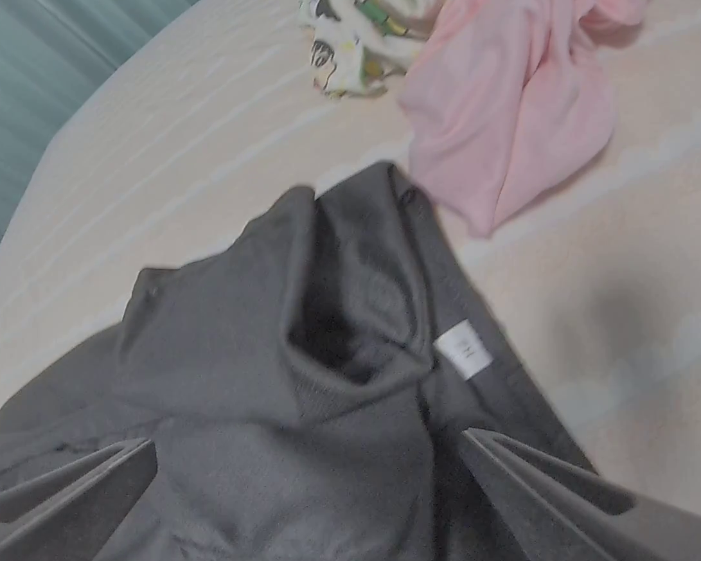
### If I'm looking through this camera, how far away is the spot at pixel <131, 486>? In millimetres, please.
It's roughly 66 mm from the lens.

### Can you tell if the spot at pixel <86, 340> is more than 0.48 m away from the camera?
nope

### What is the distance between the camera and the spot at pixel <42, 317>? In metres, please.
The camera is 0.30 m from the spot at pixel <42, 317>.

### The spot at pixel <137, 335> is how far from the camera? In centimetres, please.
Close to 18 cm.

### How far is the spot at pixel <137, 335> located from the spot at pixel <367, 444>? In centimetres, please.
About 15 cm, straight-line.

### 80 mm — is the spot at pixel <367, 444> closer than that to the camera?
nope

